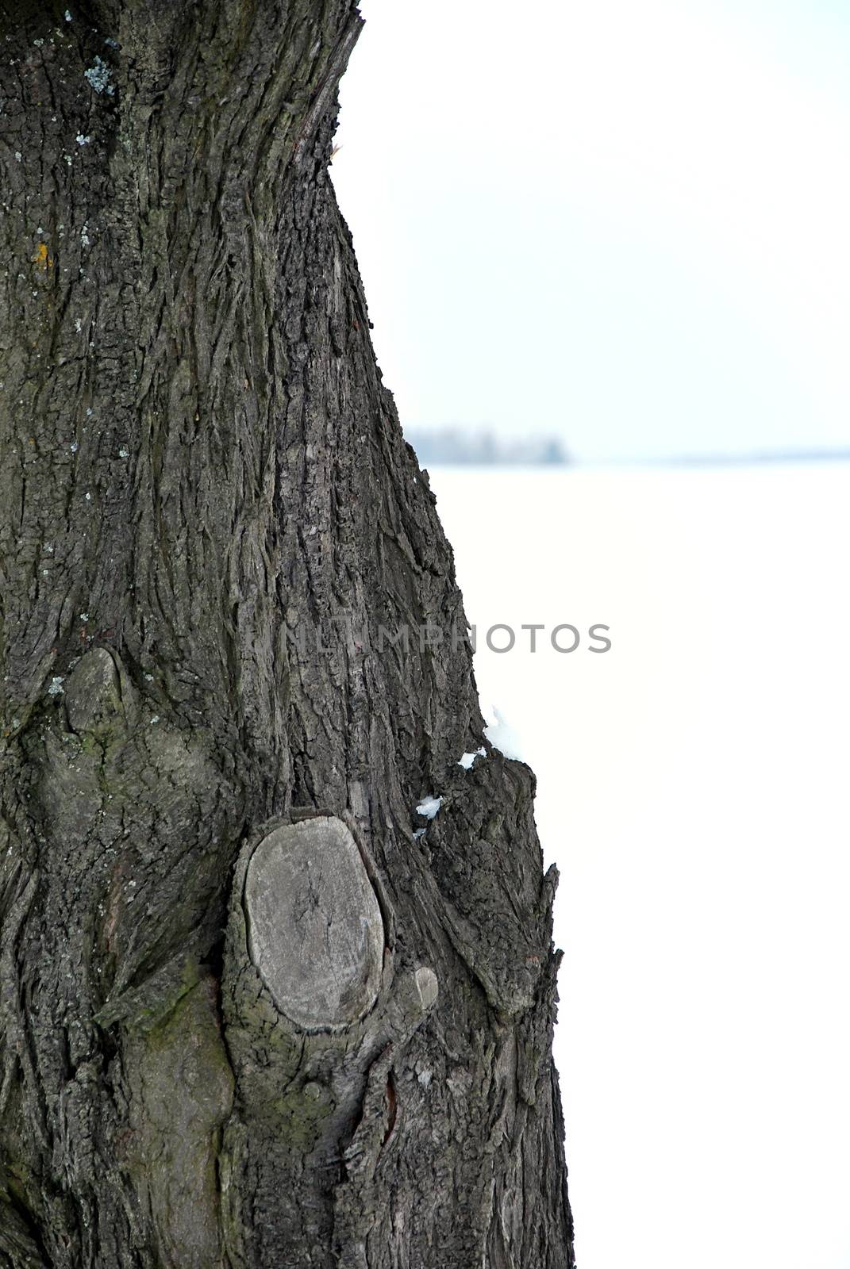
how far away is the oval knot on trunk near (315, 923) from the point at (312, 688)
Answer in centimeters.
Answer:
About 19.8 centimeters, straight-line.
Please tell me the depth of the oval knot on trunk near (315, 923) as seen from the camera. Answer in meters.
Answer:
Roughly 1.081 meters from the viewpoint.
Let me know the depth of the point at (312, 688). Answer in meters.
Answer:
The depth is 1.219 meters.
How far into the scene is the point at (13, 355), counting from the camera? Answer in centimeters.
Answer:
Depth: 113.4 centimeters.
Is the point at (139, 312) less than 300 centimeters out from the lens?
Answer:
yes
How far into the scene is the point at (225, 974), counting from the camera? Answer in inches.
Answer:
The depth is 42.3 inches.
